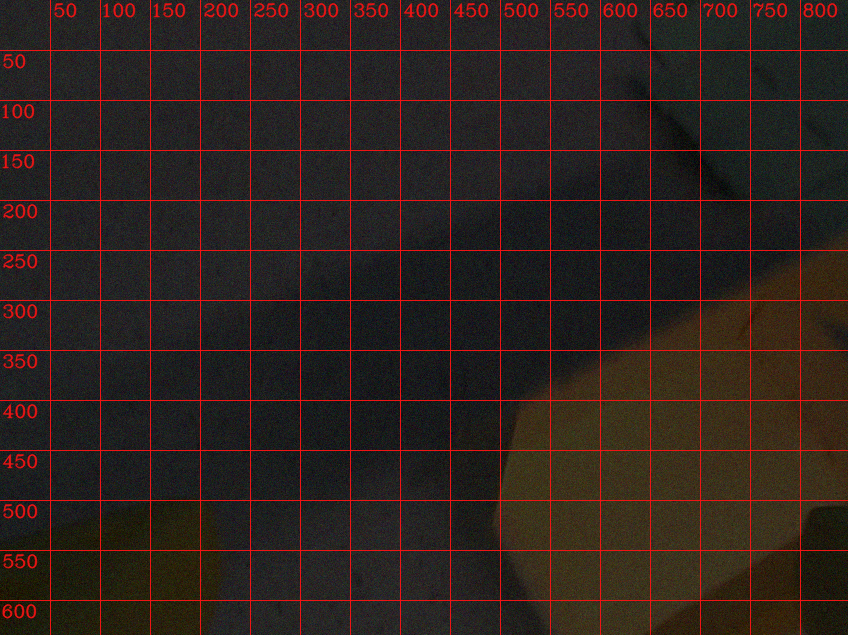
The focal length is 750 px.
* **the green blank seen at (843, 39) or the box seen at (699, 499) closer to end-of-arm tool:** The box
